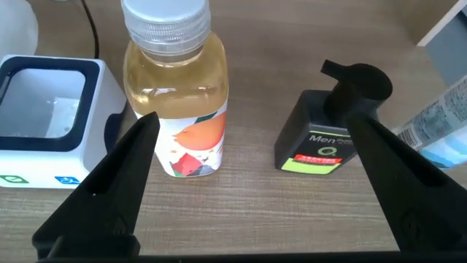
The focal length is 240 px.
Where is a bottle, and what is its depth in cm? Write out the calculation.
Location: (176, 82)
Edges: (125, 89), (228, 86)
Size in the image = √((228 − 125)² + (89 − 86)²) = 103 px
True size ≈ 5.8 cm
Depth = focal length × true size / size in the image = 240 × 5.8 / 103 = 13.5 cm
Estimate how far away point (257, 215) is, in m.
0.232
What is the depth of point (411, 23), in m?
0.401
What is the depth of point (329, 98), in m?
0.173
